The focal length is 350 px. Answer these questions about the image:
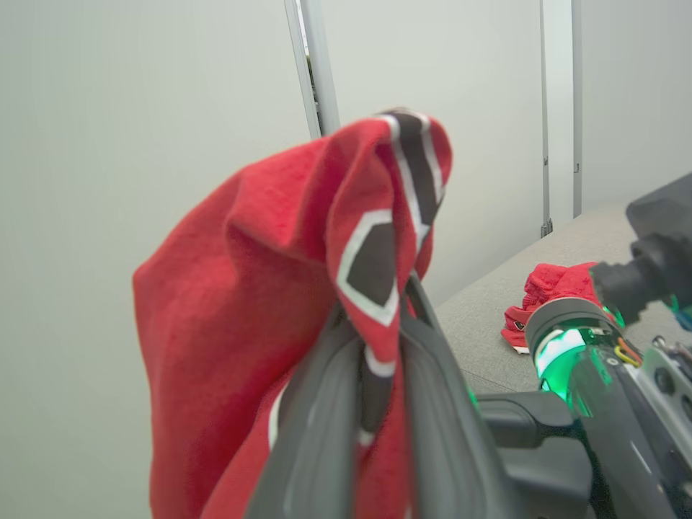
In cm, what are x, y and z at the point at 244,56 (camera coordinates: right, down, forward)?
(-17.1, -34.6, 60.7)

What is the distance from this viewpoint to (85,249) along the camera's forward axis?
524 mm

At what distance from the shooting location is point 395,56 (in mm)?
799

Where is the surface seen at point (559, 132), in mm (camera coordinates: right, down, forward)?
(785, -470, 1187)

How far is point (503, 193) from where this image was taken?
1.206m

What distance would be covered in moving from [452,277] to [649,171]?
729mm

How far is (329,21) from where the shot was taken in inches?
26.93

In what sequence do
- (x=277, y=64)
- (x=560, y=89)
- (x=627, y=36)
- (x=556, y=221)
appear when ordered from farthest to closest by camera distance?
(x=556, y=221) > (x=560, y=89) > (x=627, y=36) > (x=277, y=64)

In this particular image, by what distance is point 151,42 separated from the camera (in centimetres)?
52.5

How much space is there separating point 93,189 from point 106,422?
34.8 cm

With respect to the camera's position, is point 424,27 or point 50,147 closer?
point 50,147

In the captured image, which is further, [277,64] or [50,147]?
[277,64]

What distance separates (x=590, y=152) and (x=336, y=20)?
989mm

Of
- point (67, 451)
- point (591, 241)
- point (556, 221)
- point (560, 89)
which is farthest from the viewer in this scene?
point (556, 221)

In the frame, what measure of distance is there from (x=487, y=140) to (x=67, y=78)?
104.1cm

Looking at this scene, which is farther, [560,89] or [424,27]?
[560,89]

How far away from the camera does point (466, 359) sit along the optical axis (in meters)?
0.506

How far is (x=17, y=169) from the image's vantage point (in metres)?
0.466

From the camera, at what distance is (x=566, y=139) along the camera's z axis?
1.179 metres

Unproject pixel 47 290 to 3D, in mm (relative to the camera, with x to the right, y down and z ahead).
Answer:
(-394, 40, 505)

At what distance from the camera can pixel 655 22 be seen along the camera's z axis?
33.33 inches

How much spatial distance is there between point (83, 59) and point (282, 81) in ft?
0.972

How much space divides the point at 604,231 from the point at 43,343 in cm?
110.8
